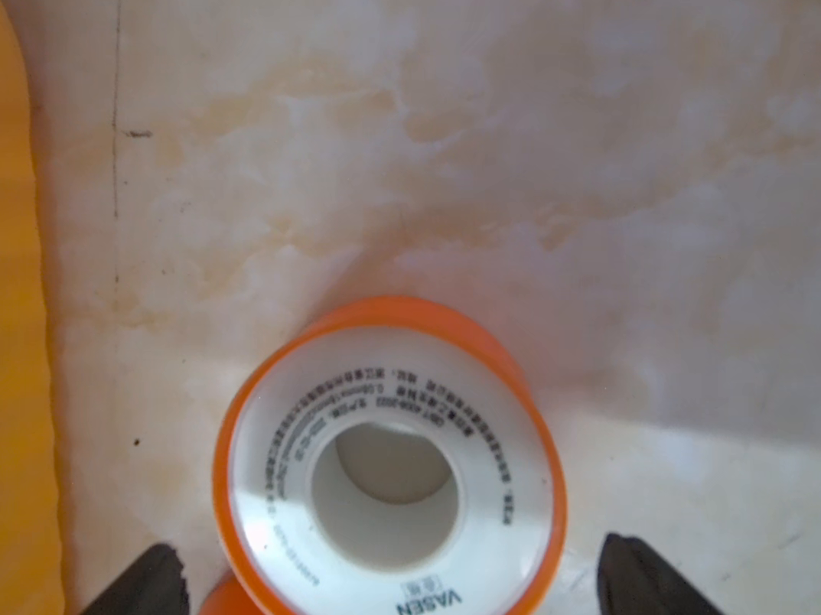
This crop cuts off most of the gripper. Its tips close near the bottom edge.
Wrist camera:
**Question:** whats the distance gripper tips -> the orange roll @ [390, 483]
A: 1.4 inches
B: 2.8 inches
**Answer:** A

